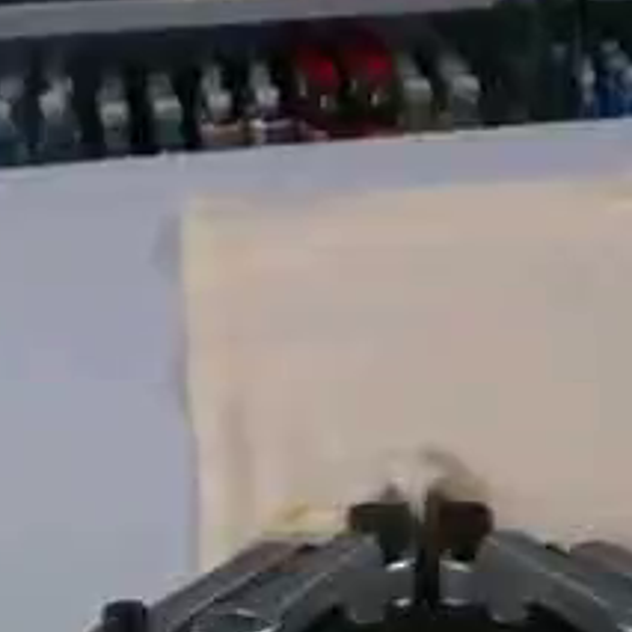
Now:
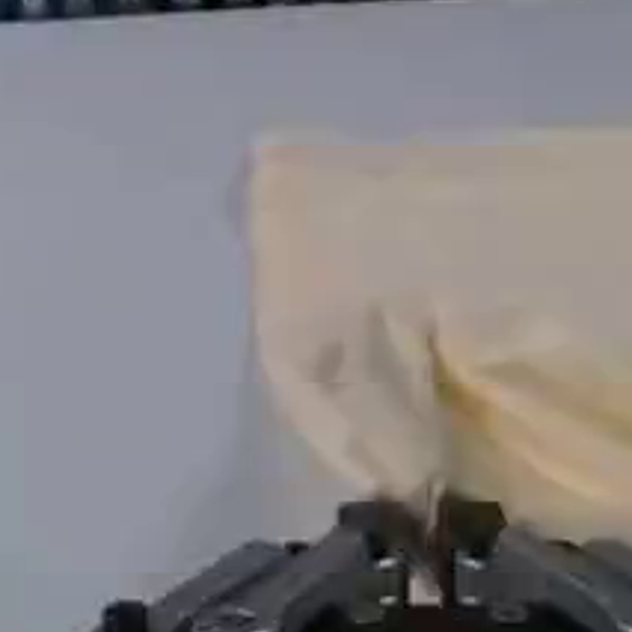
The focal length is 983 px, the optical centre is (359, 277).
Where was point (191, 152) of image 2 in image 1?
[131, 326]
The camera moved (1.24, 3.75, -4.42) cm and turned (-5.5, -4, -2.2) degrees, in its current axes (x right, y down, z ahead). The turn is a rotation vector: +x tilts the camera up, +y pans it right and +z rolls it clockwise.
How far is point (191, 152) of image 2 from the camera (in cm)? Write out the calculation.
Match in image 1: (131, 326)
Lens distortion: small
Without the rotation = (131, 326) rotated by (5.5, 4, 2.2) degrees = (202, 224)
Disparity in y = 224 − 152 = 72 px
Pixels from centre = 224 − 277 = -53 px
Depth = (focal length × move down − pixels from centre × move ahead) / disparity = (983 × 3.75 − (-53) × (-4.42)) / 72 = (3686.25 − 234.26) / 72 = 3451.99 / 72 = 47.9 cm
